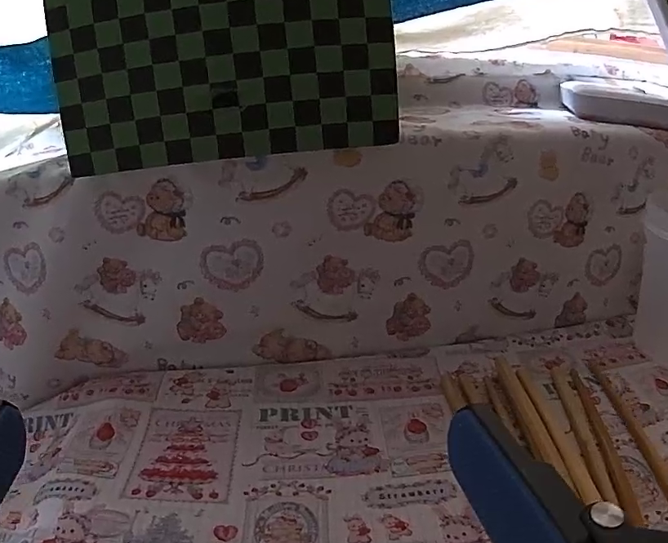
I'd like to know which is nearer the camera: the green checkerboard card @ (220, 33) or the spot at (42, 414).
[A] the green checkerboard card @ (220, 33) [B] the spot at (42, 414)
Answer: A
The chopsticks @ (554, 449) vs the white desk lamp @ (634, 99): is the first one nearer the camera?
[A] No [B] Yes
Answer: B
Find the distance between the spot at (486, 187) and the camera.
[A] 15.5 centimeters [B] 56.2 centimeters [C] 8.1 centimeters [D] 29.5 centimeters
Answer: D
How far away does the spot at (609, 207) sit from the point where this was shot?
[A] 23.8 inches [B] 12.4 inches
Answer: B
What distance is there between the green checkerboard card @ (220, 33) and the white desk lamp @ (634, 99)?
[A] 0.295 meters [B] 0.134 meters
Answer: A
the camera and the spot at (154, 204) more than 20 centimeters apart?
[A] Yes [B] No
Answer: A
